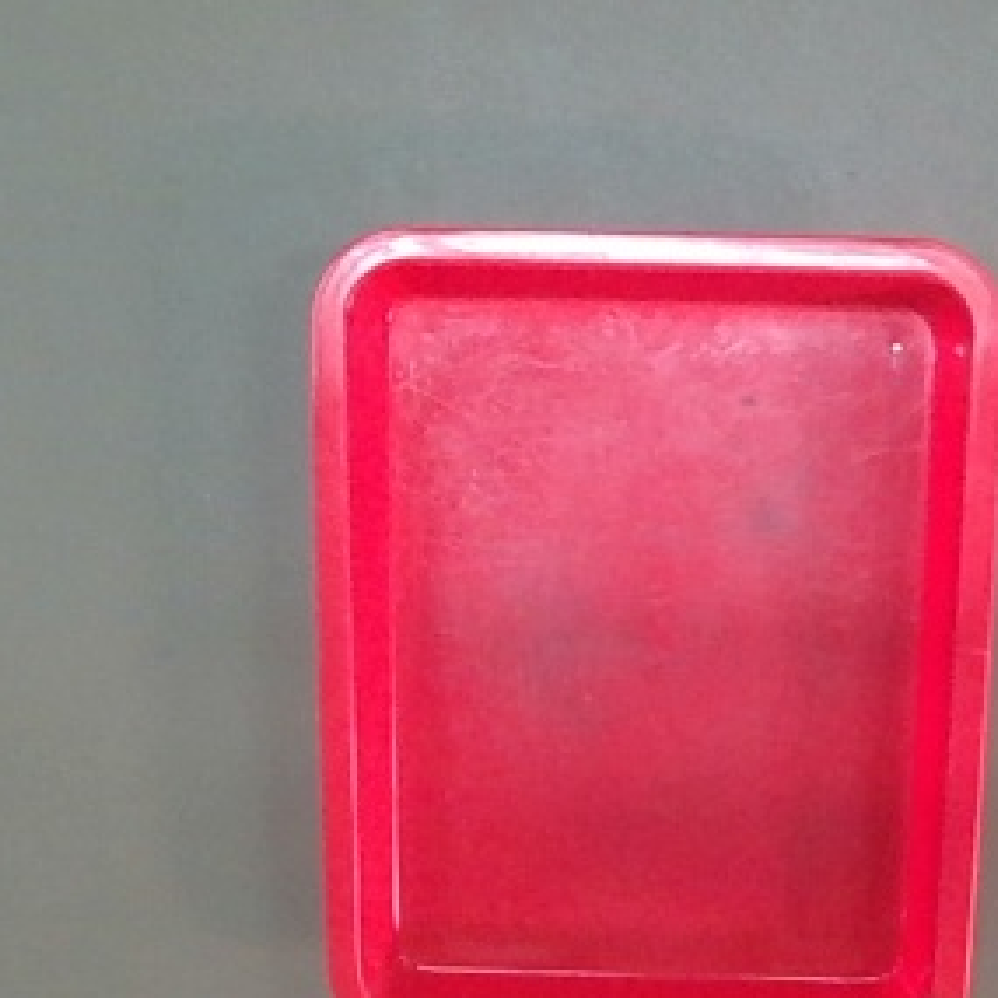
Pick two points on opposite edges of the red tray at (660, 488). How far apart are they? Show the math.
Real span ≈ 26.5 cm
Opposite edges: (320, 638), (989, 652)
Span in the image = √((989 - 320)² + (652 - 638)²) = 669 px
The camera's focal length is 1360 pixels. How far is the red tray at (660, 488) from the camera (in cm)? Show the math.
Depth = focal length × real span / span in the image = 1360 × 26.5 / 669 = 53.9 cm
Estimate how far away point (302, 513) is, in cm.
55.5
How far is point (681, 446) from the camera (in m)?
0.547
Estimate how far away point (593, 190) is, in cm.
53.1
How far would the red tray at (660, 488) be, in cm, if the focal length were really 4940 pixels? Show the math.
Depth = focal length × real span / span in the image = 4940 × 26.5 / 669 = 195.7 cm
